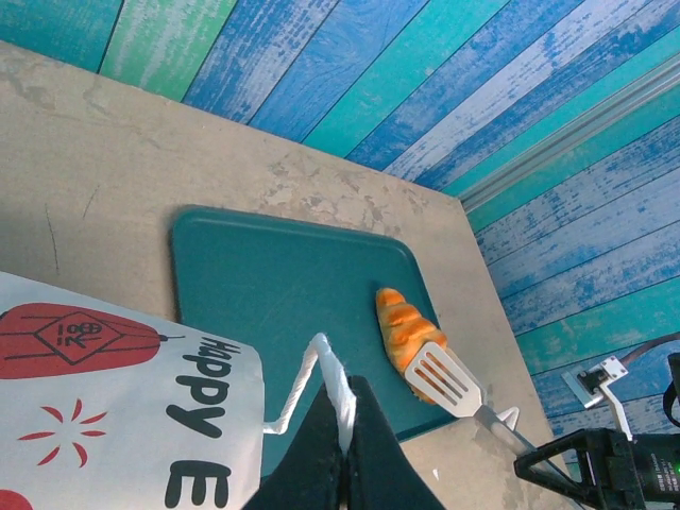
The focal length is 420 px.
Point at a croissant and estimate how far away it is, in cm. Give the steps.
Pixel: (407, 329)
Opposite edges: (378, 290), (419, 350)
Span in pixels = sqrt((419 - 378)^2 + (350 - 290)^2) = 73 px
Real span ≈ 9.5 cm
Depth = focal length * real span / span in pixels = 420 * 9.5 / 73 = 54.7 cm
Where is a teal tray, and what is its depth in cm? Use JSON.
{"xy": [266, 282], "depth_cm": 44.9}
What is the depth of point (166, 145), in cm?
45.1
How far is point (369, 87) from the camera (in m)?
0.58
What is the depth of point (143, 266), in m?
0.37
